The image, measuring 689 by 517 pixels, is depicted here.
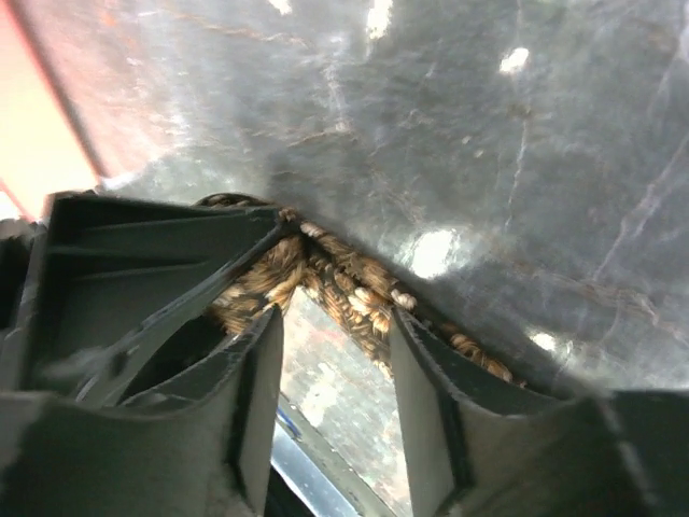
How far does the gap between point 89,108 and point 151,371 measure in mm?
247

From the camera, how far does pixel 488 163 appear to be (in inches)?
3.63

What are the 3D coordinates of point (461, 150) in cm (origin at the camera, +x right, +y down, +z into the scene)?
(2.7, -2.5, 9.6)

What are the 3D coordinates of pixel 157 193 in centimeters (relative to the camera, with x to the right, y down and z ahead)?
(-13.8, -4.9, 31.2)

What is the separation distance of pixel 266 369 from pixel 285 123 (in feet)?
0.26

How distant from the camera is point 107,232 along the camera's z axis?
153mm

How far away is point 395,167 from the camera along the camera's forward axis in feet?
0.38

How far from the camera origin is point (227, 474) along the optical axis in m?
0.08

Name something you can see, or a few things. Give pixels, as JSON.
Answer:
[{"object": "brown tie", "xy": [345, 280]}]

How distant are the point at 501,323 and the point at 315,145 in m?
0.08

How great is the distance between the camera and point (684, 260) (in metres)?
0.07

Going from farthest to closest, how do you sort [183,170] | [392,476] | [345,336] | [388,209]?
[392,476]
[183,170]
[345,336]
[388,209]

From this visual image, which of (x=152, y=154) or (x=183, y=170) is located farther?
(x=152, y=154)

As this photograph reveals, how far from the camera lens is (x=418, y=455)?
0.10 metres

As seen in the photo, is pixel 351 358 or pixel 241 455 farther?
pixel 351 358

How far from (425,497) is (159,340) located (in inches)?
3.66

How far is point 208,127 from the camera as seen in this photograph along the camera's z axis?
7.30 inches

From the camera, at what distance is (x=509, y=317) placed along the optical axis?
11.5 cm
